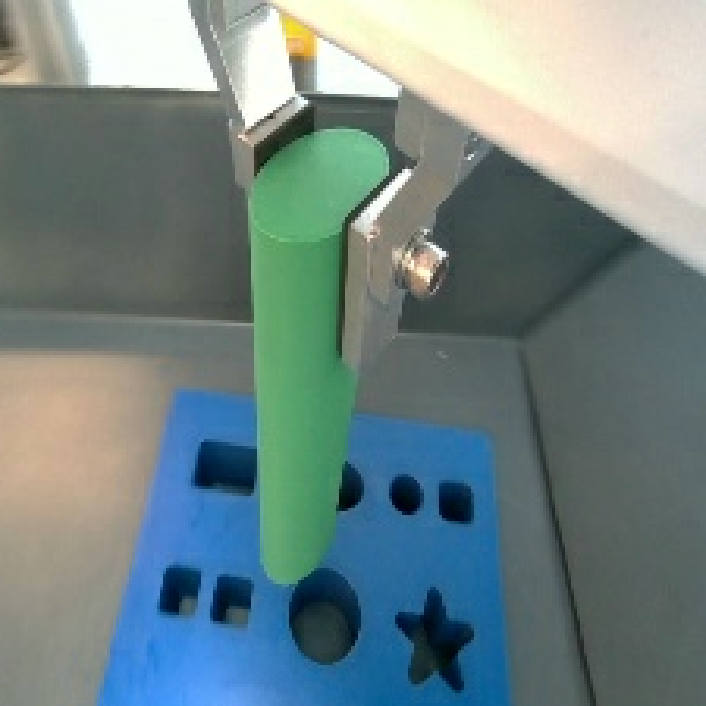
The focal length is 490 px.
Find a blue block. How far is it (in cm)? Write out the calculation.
Pixel: (221, 663)
Opposite edges: (123, 597), (500, 597)
Span in the image = 500 - 123 = 377 px
Physical span ≈ 22.8 cm
Distance from the camera = focal length · physical span / span in the image = 490 · 22.8 / 377 = 29.6 cm
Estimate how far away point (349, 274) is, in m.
0.12
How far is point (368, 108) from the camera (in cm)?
35.7
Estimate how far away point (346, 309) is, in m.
0.12
